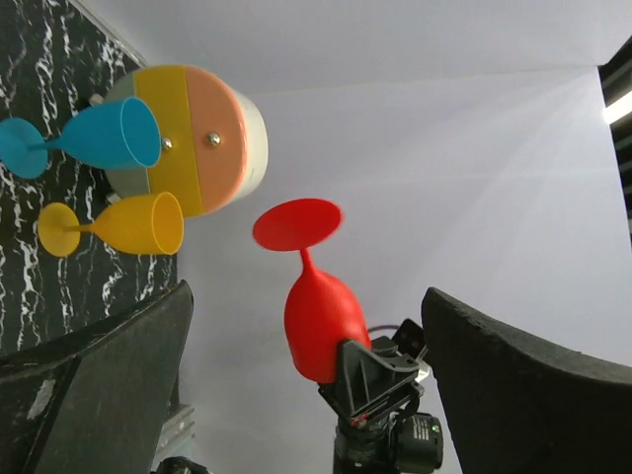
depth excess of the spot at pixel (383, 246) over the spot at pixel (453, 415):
74.2cm
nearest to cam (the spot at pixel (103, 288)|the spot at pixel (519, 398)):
The spot at pixel (519, 398)
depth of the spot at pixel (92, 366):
8.1cm
